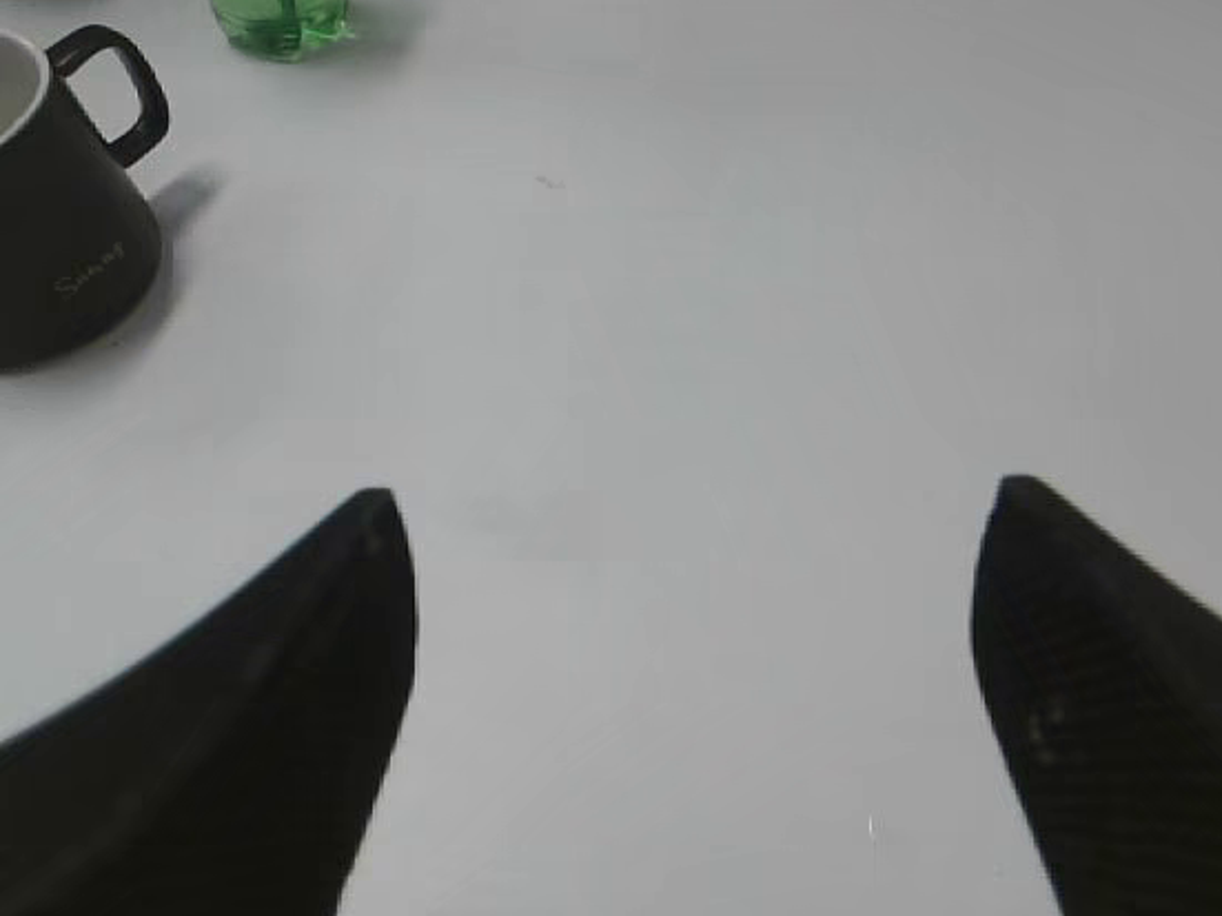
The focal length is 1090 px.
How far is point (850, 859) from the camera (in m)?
0.297
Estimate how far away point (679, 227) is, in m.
0.441
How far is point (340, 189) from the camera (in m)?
0.451
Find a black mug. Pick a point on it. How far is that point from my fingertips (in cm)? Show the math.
Where the fingertips would meet: at (703, 571), depth ≈ 12.1 cm
Black mug: at (80, 240), depth ≈ 37.6 cm
Forward = object depth − fingertip depth = 37.6 − 12.1 = 25.5 cm
Right of the fingertips ≈ -21.6 cm
Down from the fingertips ≈ -6.1 cm
Straight-line distance = √(forward² + right² + down²) = √(25.5² + (-21.6)² + (-6.1)²) = 34.0 cm
